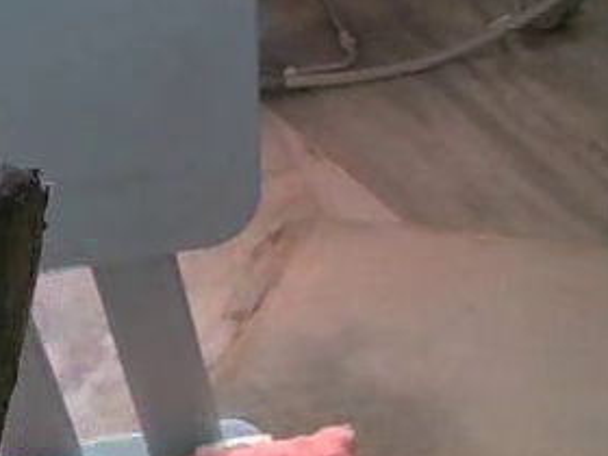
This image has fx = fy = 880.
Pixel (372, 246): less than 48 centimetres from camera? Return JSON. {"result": false}
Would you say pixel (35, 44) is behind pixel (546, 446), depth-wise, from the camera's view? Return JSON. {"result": false}
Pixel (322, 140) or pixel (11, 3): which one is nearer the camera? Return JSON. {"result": "pixel (11, 3)"}
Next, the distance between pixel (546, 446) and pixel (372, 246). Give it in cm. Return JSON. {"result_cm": 29.5}
